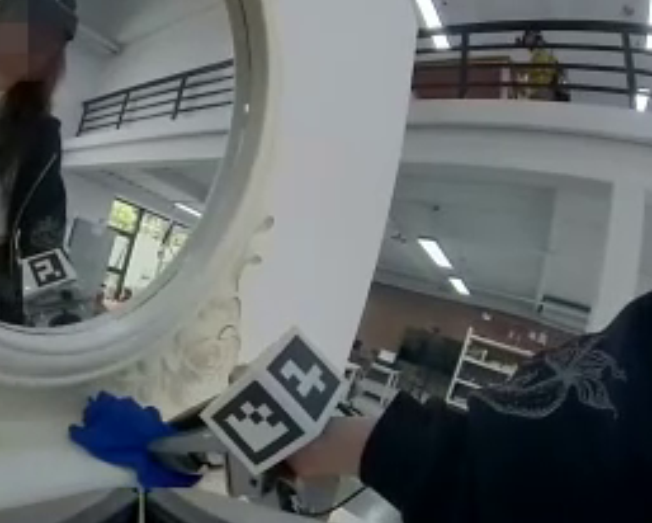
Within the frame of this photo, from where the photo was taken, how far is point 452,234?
4754mm

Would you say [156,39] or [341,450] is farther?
[156,39]

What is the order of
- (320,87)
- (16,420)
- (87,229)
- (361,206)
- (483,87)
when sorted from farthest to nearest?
1. (483,87)
2. (361,206)
3. (320,87)
4. (87,229)
5. (16,420)

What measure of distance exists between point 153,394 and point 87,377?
12.3 centimetres

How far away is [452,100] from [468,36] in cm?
74.1

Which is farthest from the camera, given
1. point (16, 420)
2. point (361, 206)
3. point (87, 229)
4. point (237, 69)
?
point (361, 206)

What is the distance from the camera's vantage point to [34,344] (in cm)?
28.5

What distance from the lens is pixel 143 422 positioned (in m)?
0.334

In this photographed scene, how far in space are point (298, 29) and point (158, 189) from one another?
1.162ft

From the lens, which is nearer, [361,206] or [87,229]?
[87,229]

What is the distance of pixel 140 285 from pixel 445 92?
341.2 centimetres

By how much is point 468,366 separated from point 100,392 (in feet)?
17.813

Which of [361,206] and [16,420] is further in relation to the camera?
[361,206]

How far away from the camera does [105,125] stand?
1.192 feet

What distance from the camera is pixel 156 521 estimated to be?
0.080 meters

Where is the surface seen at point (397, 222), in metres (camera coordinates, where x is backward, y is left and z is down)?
(-4.849, -0.840, -0.459)

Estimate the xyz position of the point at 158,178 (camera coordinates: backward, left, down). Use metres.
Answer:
(-0.441, 0.198, -0.107)

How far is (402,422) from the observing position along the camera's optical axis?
29.9cm

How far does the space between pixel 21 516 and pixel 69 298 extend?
35.3 centimetres

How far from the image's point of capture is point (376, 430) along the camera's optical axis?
0.294 metres

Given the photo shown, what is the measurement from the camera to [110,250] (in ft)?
1.275

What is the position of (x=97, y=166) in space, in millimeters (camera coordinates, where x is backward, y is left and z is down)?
(-361, 237, -111)

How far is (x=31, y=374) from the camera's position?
0.278 m
